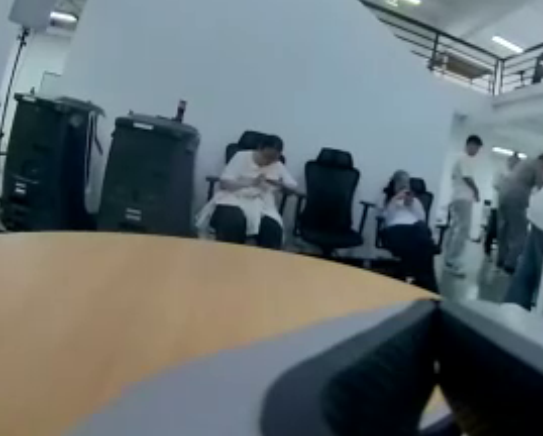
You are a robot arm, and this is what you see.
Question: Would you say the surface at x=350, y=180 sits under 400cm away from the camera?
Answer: yes

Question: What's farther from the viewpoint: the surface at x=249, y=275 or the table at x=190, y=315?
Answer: surface at x=249, y=275

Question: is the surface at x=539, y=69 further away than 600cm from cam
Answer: no

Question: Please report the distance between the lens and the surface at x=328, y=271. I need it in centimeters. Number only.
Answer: 73

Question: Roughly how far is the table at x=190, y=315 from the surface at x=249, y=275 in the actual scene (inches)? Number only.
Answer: 8

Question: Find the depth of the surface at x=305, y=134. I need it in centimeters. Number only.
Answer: 258

